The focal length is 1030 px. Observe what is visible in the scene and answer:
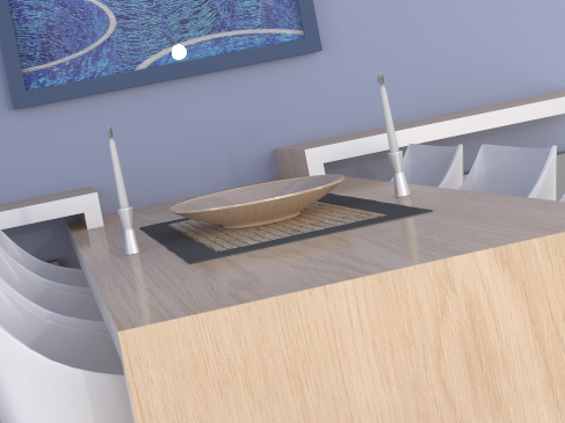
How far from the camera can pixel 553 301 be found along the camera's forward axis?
1.94 m

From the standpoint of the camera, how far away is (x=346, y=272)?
1.91 m

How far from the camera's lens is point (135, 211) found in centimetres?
392

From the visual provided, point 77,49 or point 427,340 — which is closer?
point 427,340

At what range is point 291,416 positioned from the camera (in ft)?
6.01

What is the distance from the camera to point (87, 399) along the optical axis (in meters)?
1.90

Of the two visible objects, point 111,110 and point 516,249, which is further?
point 111,110

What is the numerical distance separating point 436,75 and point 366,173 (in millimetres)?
506

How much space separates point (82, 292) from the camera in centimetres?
302

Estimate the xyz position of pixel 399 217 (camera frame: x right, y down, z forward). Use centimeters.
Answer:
(27, 1, 246)

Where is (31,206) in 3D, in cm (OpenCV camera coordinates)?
(-87, -1, 352)

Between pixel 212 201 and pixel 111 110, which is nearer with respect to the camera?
pixel 212 201

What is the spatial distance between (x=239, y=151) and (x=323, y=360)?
2.39 m

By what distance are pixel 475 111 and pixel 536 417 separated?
2311mm

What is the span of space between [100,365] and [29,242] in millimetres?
1748

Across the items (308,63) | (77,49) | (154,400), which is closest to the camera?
(154,400)

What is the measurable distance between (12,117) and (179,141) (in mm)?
669

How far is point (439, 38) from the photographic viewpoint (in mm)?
4334

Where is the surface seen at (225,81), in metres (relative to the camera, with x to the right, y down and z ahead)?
(-0.23, -0.52, 4.13)

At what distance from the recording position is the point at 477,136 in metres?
4.40

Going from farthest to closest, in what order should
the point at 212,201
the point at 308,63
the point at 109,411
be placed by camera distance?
the point at 308,63 > the point at 212,201 > the point at 109,411

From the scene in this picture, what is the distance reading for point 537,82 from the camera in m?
4.45

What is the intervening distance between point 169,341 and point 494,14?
9.91 ft
